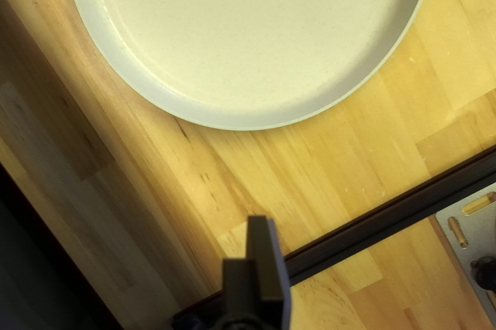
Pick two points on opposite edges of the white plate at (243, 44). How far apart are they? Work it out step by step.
Actual size ~ 21.3 cm
Opposite edges: (98, 47), (394, 47)
Apparent size = 394 - 98 = 296 px
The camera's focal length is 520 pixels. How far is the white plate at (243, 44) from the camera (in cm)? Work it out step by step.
Distance from the camera = focal length * actual size / apparent size = 520 * 21.3 / 296 = 37.4 cm
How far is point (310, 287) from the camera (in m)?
0.448
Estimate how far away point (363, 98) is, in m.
0.394
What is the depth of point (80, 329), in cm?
51.0
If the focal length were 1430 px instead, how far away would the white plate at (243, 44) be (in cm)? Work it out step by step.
Distance from the camera = focal length * actual size / apparent size = 1430 * 21.3 / 296 = 102.9 cm
